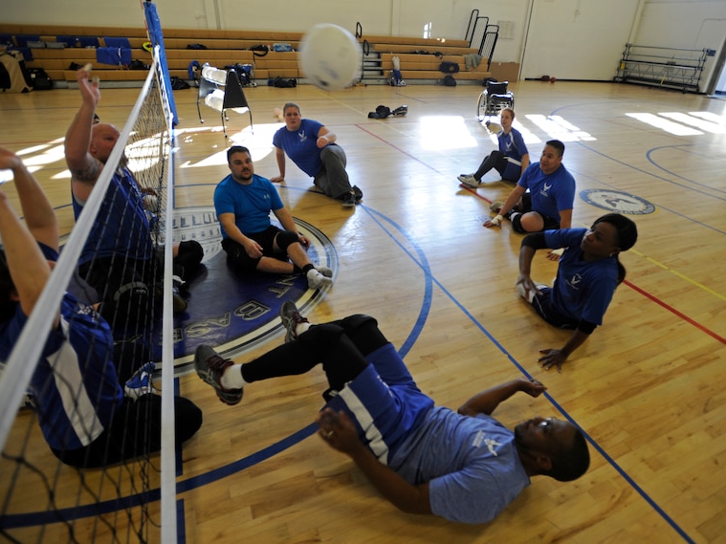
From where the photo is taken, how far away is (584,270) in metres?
3.20

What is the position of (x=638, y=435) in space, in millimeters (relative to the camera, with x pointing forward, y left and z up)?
(2647, -1681, -1000)

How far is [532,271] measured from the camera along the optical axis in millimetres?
4429

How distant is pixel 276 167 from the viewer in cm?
694

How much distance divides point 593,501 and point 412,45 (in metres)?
19.5

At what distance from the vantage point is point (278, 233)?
13.5ft

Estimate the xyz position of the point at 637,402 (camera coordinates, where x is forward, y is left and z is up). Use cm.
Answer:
(289, -183, -87)

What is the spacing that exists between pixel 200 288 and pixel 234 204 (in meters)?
0.88

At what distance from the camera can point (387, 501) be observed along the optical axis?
87.5 inches

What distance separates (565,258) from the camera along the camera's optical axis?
3405mm

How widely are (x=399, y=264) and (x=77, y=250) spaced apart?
3172 millimetres

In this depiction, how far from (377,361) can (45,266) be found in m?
1.58

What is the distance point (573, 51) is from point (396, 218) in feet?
69.0

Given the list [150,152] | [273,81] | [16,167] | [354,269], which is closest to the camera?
[16,167]

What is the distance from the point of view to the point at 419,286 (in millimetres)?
4006

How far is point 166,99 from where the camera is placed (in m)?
8.76

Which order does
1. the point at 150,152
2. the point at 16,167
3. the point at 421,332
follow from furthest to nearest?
the point at 150,152, the point at 421,332, the point at 16,167

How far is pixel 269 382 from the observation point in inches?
112

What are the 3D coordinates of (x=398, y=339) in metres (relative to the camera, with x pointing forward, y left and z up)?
(3.32, -0.27, -0.53)

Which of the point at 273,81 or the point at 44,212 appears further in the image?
the point at 273,81

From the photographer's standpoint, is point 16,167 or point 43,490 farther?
point 43,490

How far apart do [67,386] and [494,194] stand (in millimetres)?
5804

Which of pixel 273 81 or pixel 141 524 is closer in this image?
pixel 141 524
